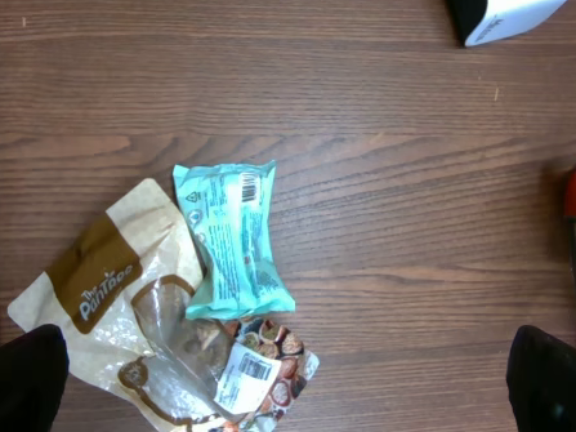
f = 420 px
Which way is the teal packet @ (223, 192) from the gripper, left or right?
left

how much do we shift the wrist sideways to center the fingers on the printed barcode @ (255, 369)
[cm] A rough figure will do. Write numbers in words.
left: two centimetres

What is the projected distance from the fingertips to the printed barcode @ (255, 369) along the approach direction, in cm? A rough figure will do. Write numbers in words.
fifteen centimetres

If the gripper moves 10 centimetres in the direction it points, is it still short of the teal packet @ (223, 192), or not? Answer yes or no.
yes

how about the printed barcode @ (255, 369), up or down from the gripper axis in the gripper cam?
down

